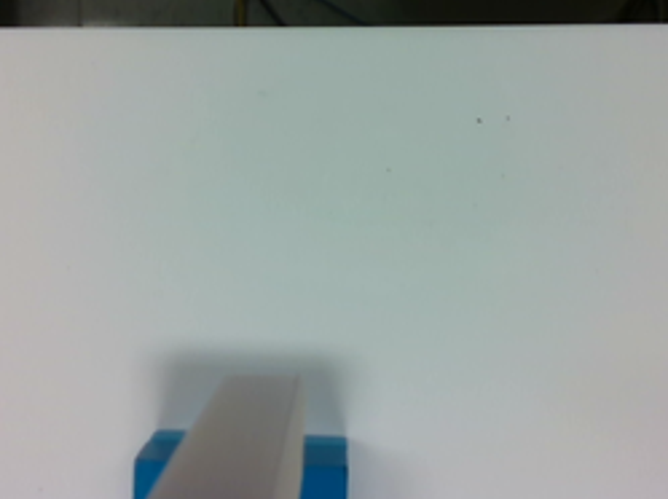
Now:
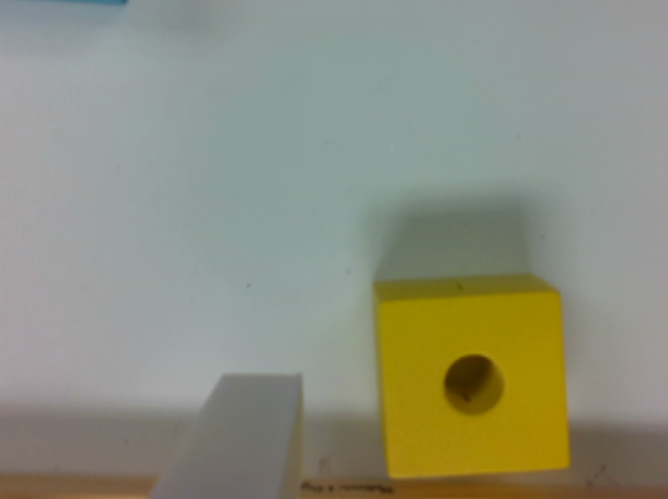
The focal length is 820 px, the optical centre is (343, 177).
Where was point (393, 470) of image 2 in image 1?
out of view
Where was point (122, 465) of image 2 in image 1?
out of view
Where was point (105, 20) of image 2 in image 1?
out of view
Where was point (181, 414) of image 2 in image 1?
out of view
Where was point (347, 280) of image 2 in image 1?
out of view
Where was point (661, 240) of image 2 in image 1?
out of view
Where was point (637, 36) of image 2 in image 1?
out of view
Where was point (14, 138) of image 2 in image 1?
out of view
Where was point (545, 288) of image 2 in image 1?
out of view
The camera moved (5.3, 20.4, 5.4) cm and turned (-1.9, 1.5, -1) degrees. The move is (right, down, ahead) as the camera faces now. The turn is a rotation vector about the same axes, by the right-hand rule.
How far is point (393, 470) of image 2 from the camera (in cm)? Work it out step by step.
Match in image 1: out of view, so can't triangulate
Depth by eye ~ 22.6 cm
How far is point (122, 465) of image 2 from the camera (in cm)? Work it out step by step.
Match in image 1: out of view, so can't triangulate
Depth by eye ~ 25.5 cm
